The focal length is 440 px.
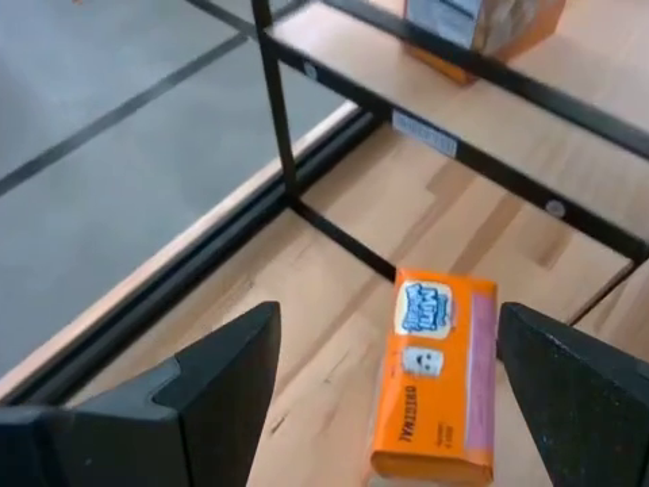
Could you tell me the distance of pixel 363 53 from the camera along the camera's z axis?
0.206 metres

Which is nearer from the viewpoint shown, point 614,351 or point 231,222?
point 614,351

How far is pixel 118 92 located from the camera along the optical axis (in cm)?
178.1

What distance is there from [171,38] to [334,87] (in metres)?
2.041

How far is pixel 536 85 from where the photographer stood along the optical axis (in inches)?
5.50

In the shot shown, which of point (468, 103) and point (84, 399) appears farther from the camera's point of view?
point (84, 399)

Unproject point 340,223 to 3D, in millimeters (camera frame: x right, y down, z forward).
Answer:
(12, -15, 337)

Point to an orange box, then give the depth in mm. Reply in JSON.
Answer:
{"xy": [441, 372], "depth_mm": 146}

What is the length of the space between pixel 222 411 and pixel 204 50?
6.780 feet

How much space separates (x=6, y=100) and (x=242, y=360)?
2.181 metres

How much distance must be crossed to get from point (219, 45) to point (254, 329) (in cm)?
206.6

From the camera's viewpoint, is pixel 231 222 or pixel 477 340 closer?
pixel 477 340

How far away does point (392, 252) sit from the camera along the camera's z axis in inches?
12.60

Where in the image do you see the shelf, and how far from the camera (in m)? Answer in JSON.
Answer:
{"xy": [488, 149], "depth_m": 0.171}

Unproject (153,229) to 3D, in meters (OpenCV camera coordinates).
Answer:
(-0.532, -0.044, 1.409)

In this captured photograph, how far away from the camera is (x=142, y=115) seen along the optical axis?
5.574ft

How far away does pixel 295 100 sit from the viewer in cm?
165.2

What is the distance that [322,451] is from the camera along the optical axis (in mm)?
251

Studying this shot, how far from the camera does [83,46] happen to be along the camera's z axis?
1.963 m
